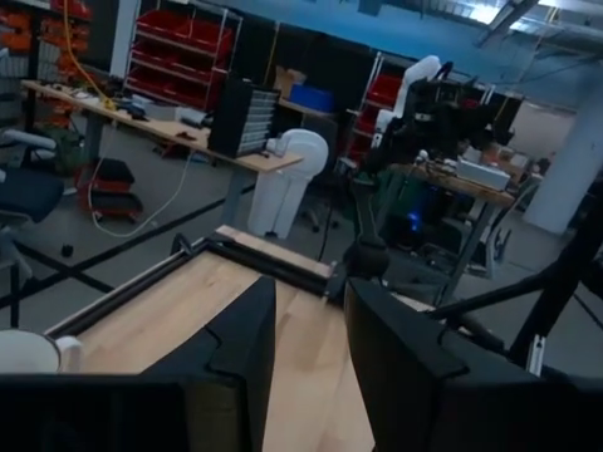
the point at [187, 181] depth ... 373 cm.
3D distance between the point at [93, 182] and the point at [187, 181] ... 118 cm.
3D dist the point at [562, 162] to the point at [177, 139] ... 415 cm.
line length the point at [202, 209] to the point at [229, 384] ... 333 cm.
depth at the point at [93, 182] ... 260 cm.
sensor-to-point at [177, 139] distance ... 216 cm.
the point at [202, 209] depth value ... 329 cm.
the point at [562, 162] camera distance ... 447 cm.
